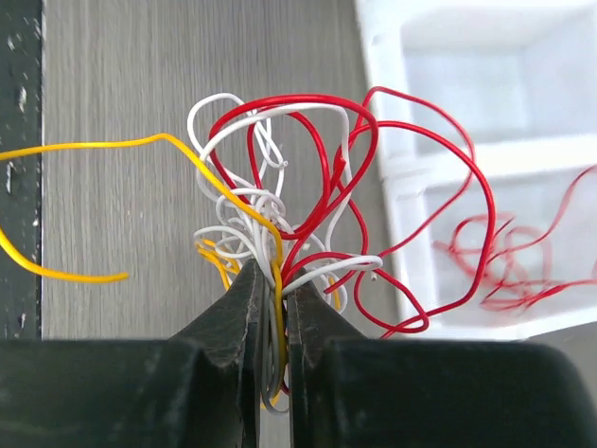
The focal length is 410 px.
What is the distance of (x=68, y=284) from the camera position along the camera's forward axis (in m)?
0.28

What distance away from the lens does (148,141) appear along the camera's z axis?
0.967 ft

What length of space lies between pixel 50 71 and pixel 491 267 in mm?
384

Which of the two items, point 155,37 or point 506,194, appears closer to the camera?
point 155,37

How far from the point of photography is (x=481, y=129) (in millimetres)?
370

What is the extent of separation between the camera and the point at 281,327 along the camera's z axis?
113mm

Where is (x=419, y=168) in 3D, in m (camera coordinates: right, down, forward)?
(0.086, -0.040, 0.295)

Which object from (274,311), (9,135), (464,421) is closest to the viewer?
(464,421)

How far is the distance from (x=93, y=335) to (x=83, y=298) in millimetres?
27

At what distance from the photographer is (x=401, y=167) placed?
11.91 inches

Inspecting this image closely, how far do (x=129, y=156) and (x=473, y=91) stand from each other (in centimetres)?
29.9

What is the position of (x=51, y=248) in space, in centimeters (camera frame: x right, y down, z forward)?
(-17.2, 1.7, 27.6)

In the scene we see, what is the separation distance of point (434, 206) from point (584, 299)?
0.414 ft

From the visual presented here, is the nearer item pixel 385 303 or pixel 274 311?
pixel 274 311

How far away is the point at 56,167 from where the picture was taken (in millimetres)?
281

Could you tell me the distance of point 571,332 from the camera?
38.0cm

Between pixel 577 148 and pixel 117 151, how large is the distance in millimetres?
332

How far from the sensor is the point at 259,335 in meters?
0.09

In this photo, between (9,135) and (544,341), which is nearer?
(9,135)

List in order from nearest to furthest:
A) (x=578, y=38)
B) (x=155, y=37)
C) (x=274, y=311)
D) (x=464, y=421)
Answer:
1. (x=464, y=421)
2. (x=274, y=311)
3. (x=155, y=37)
4. (x=578, y=38)

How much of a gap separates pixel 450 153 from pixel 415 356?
27.2cm

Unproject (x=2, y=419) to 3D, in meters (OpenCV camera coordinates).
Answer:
(-0.022, 0.015, 0.029)

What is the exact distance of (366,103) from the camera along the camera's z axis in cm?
33.1
